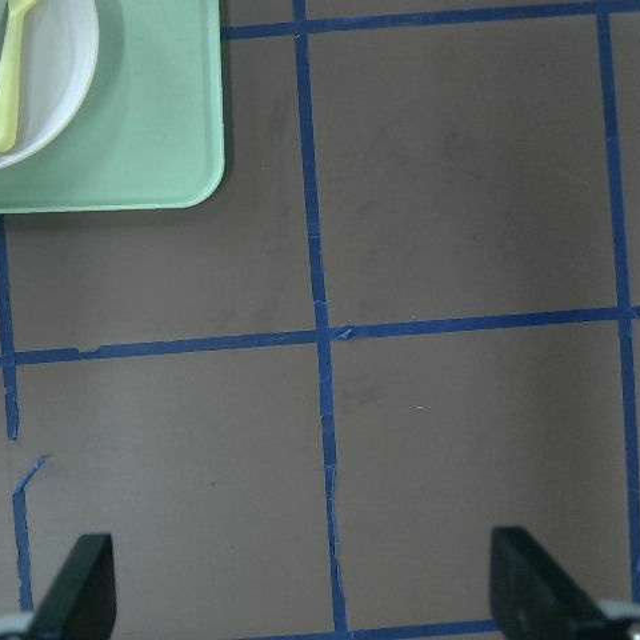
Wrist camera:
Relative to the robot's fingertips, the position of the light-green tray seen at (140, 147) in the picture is higher.
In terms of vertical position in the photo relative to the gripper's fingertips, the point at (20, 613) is further down.
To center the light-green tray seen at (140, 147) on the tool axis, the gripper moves 10 centimetres to the left and 16 centimetres up.
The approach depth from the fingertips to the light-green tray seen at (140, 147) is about 33 centimetres.
